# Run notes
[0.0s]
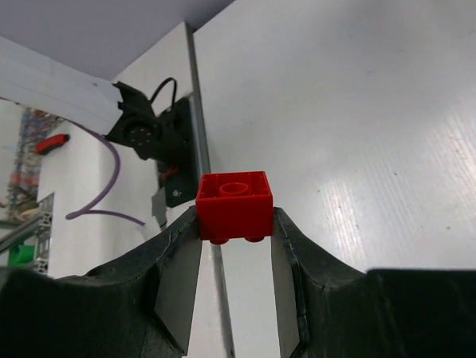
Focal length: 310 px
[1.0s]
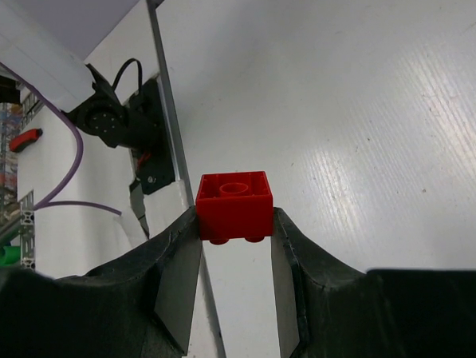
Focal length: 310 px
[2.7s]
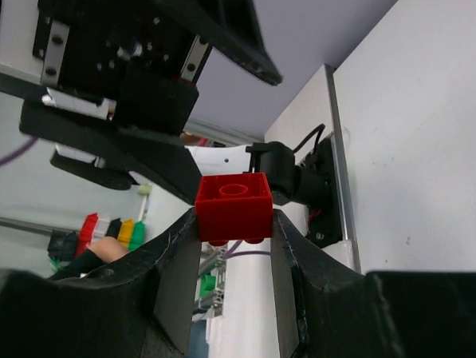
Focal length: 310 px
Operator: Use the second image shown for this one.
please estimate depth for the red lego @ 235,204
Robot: 12.9 cm
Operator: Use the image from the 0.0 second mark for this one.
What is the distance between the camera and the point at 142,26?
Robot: 65.9 cm
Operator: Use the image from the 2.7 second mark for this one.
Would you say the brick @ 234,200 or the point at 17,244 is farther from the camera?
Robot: The point at 17,244
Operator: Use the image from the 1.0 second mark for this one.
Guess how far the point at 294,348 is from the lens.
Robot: 7.1 cm
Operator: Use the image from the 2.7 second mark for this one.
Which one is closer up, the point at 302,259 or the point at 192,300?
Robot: The point at 302,259
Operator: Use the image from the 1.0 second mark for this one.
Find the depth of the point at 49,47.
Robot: 34.8 cm
